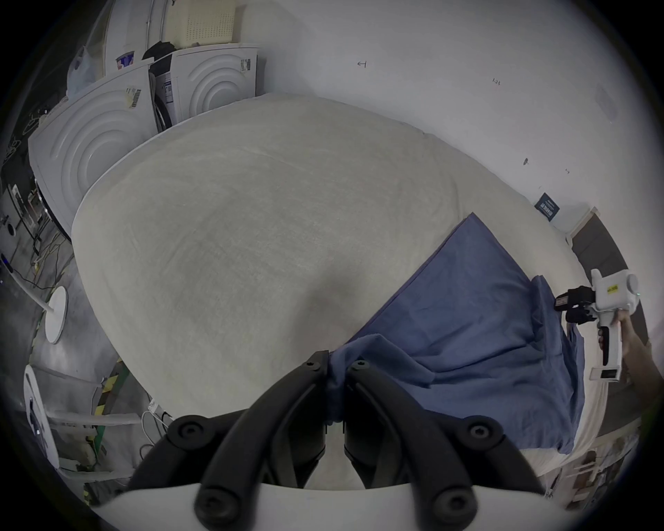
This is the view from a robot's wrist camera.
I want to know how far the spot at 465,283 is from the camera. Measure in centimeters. Roughly 23.7 cm.
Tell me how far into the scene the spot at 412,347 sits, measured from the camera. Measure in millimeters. Roughly 181 mm.
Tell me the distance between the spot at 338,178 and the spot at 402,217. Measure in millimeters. Roughly 128 mm.
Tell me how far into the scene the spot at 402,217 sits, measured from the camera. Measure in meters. Roughly 0.290 m.
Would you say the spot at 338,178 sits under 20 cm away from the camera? No.
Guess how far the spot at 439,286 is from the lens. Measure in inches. Roughly 8.9 in.
